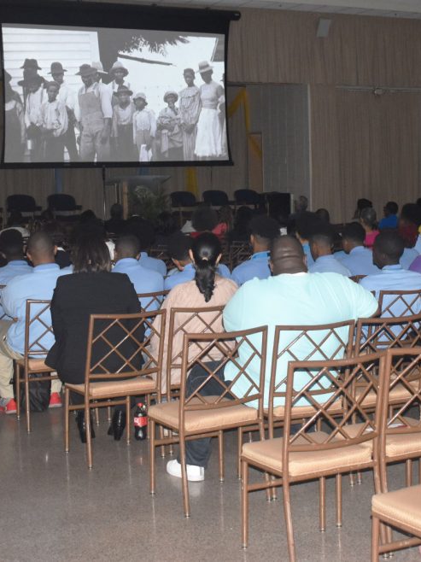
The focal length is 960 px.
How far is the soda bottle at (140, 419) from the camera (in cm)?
510.5
